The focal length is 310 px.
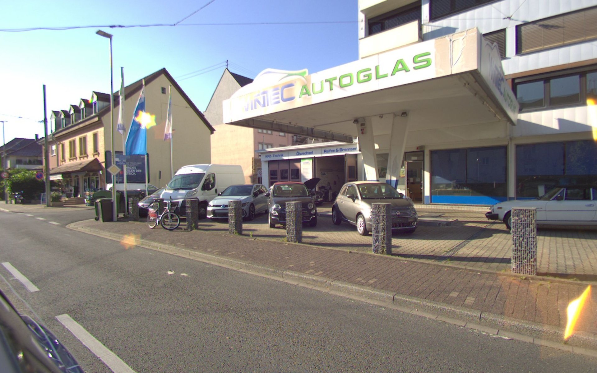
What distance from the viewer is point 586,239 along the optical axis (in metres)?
7.12

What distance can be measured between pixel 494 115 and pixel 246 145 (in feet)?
107

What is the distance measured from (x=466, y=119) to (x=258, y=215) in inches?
392

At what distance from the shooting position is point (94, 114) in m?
28.9

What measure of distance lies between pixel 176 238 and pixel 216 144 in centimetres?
3861

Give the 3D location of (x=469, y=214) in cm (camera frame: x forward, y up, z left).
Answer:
(1321, -120, -749)

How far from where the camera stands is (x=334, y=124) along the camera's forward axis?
13686 mm

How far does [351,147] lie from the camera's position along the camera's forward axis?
65.1 ft

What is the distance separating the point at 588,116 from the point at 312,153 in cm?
1411

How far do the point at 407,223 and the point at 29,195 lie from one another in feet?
135

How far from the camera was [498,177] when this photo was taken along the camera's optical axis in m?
14.5

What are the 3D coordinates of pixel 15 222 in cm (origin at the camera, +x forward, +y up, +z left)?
(1567, -183, 1406)

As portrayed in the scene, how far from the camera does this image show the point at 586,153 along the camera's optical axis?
1256cm

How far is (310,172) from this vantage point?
72.7 feet

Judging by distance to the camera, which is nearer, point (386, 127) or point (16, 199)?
point (386, 127)

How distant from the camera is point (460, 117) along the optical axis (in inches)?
503

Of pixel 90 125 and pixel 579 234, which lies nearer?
pixel 579 234

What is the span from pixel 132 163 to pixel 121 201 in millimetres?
13909

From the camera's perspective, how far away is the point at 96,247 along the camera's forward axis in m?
8.51

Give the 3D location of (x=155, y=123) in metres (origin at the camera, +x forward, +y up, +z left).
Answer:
(30.88, 5.95, 13.77)

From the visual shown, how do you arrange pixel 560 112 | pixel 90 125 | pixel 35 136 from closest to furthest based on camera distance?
pixel 560 112 → pixel 90 125 → pixel 35 136

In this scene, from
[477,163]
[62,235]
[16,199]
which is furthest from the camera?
[16,199]
